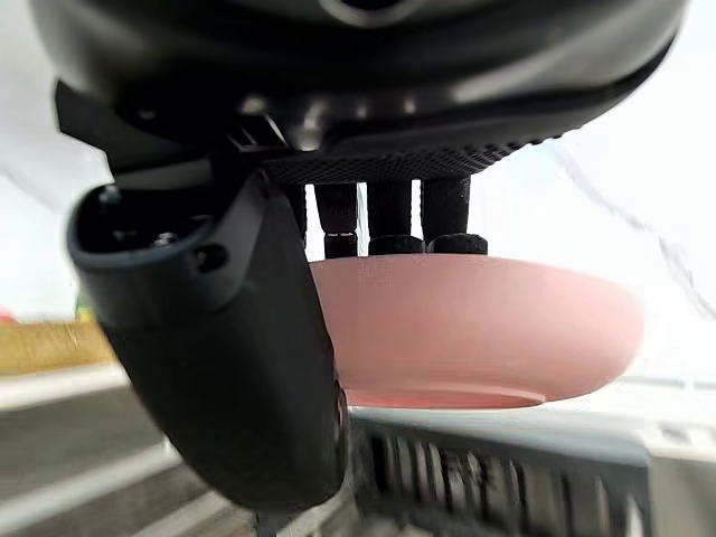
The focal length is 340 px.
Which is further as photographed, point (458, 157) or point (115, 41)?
point (458, 157)

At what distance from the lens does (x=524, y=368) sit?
89 mm

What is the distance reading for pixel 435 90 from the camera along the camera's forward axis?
0.157ft

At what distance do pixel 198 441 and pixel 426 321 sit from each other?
5.4cm

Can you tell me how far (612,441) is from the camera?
7.39 inches

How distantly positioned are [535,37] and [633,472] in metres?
0.221

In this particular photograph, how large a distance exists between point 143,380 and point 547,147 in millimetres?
393

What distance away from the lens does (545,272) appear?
0.283 ft

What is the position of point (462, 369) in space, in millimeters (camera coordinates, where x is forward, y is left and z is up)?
(85, -25, -25)

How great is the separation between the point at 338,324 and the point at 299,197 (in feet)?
0.124

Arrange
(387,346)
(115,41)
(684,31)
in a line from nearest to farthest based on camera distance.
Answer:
(115,41) → (387,346) → (684,31)

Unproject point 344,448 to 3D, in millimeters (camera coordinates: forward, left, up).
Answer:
(84, 5, -44)

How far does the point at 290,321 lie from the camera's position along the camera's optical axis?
0.060 metres

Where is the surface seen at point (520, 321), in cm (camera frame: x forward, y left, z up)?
(8.6, -4.0, -1.3)

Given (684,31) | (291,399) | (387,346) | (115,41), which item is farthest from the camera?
(684,31)

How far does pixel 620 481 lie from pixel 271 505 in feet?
0.629

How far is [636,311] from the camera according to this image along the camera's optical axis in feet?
0.328

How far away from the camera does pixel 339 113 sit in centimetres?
5.0

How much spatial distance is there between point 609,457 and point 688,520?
39 mm

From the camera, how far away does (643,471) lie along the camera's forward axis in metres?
0.170

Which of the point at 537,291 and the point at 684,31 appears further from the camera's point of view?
the point at 684,31

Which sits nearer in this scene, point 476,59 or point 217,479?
point 476,59

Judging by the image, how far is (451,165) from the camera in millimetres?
85
